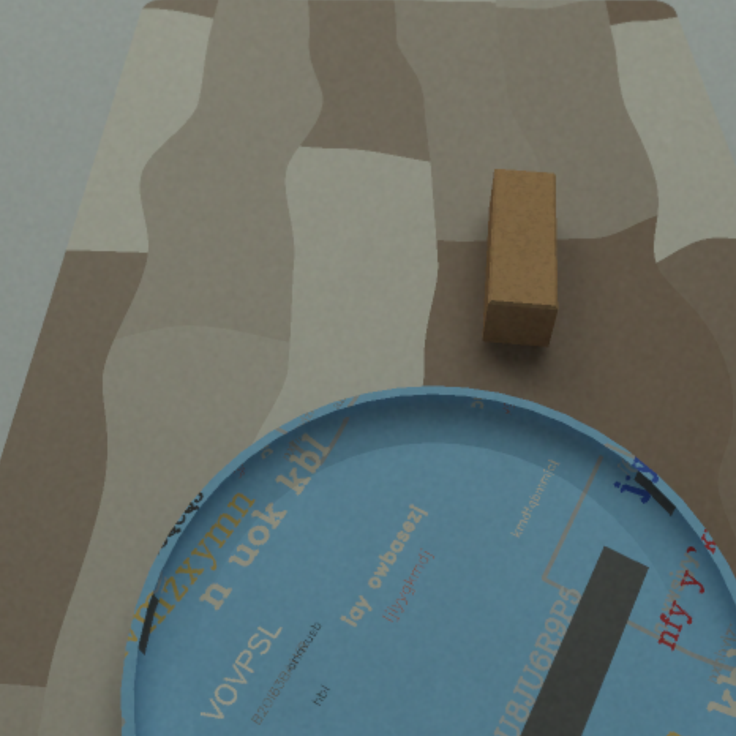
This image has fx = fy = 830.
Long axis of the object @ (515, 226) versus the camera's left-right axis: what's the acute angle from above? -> ~83°
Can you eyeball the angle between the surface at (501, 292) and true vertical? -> ~89°
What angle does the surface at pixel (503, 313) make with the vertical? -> ~1°
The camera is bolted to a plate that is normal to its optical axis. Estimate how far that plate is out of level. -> ~37°
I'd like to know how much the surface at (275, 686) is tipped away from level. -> ~0°
